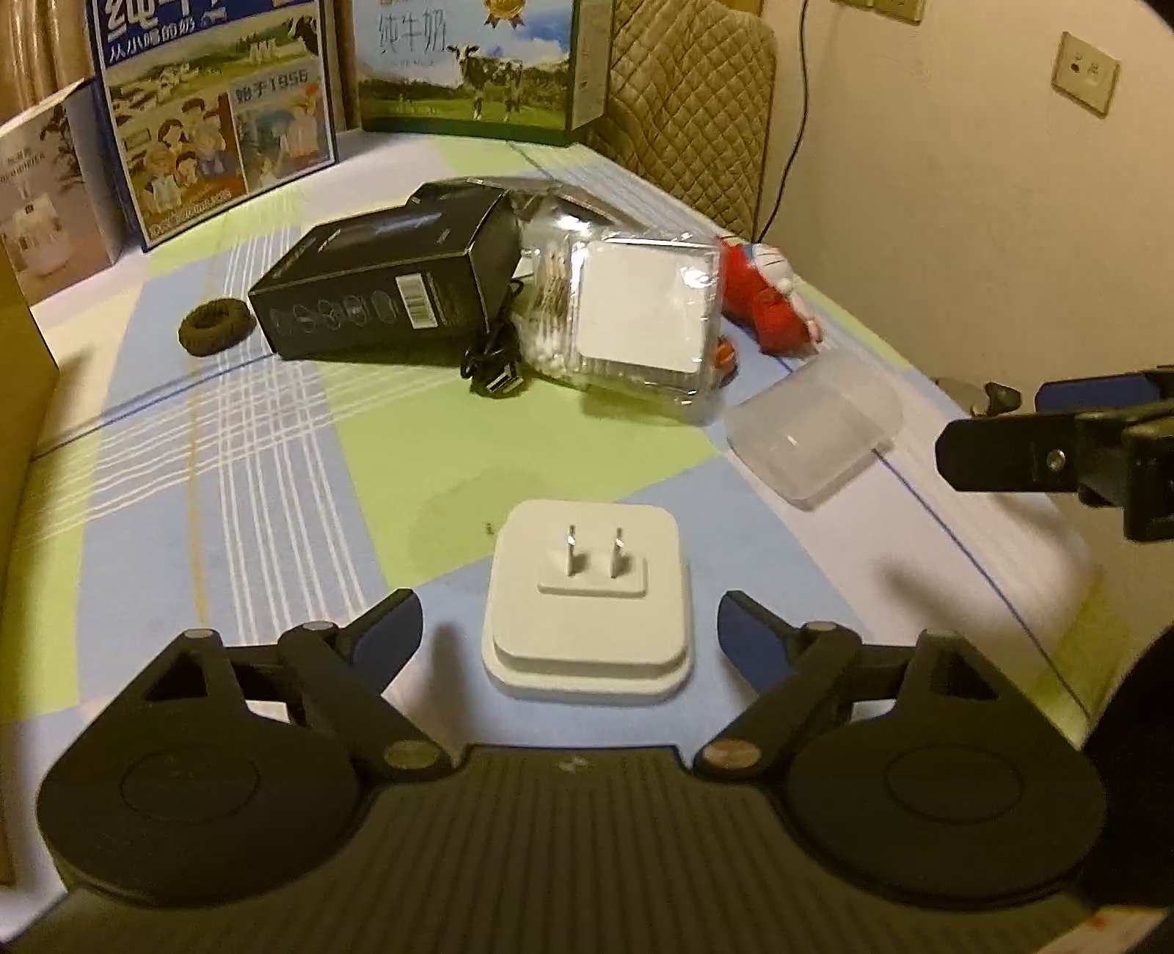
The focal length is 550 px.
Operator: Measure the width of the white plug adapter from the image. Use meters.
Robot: 0.060
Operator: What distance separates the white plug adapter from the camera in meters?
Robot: 0.154
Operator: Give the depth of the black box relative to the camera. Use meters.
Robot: 0.230
